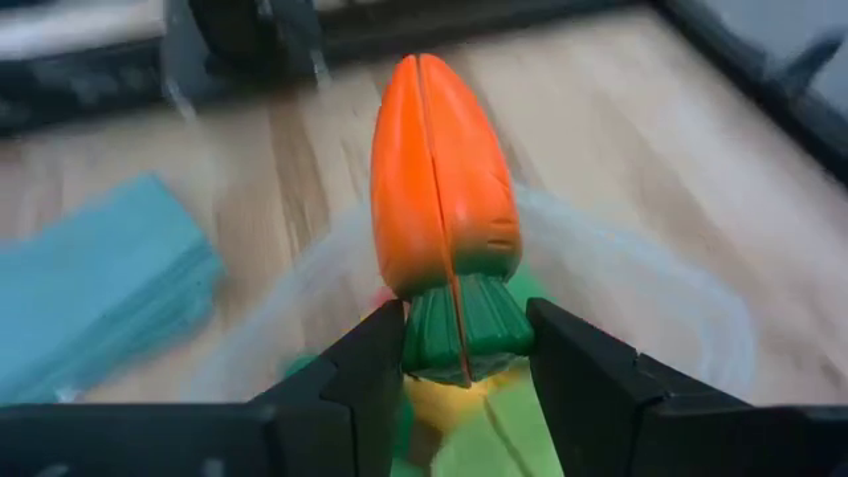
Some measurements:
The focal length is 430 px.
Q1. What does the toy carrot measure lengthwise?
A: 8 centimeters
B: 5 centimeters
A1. A

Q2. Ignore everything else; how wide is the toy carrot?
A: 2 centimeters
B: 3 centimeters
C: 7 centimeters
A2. B

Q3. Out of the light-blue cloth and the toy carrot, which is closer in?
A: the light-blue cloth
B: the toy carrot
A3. B

